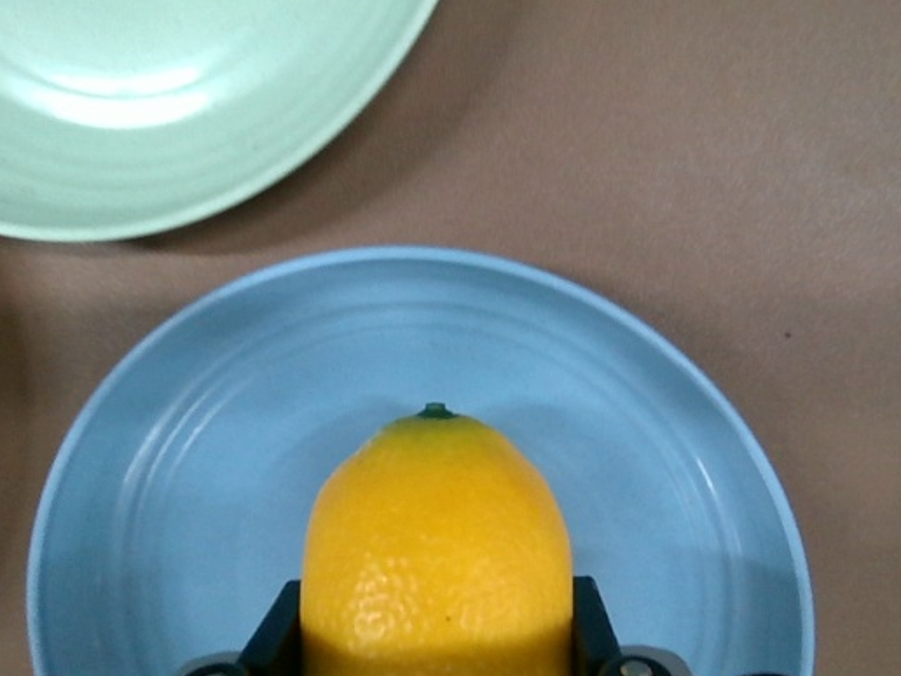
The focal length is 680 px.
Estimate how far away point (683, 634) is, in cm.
18.4
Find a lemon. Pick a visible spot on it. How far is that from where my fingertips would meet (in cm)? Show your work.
Where the fingertips would meet: at (440, 608), depth ≈ 16.4 cm
Lemon: at (439, 568), depth ≈ 12.5 cm
Ahead = object depth - fingertip depth = 12.5 - 16.4 = -3.9 cm
Right of the fingertips ≈ 0.2 cm
Down from the fingertips ≈ -2.2 cm
Total distance = √(ahead² + right² + down²) = √((-3.9)² + 0.2² + (-2.2)²) = 4.5 cm
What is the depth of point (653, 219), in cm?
17.5
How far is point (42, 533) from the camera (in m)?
0.17
